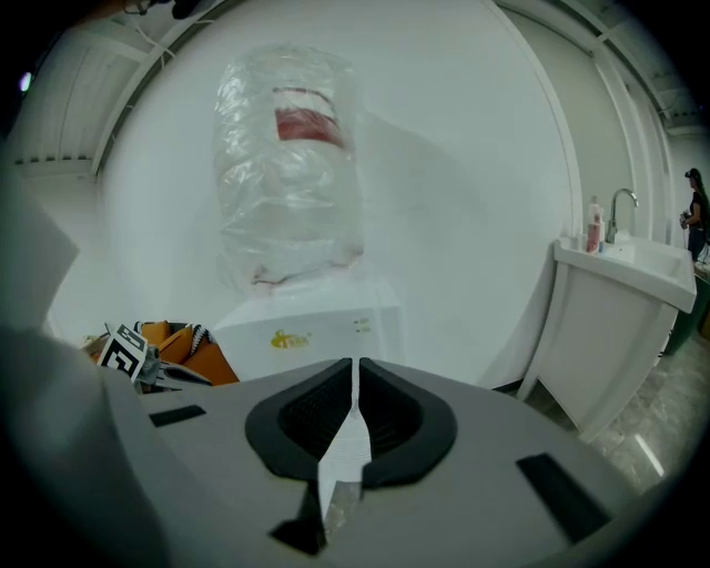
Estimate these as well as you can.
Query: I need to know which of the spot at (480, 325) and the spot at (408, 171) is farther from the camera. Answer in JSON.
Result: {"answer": "spot at (480, 325)"}
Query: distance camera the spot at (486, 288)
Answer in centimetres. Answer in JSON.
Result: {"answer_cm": 46}
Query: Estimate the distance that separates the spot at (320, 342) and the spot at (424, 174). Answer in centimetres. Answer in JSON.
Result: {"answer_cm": 47}
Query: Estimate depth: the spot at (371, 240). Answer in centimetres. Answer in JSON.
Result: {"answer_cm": 45}
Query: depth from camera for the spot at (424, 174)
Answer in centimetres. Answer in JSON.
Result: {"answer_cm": 39}
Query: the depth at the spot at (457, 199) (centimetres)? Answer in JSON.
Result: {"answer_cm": 39}
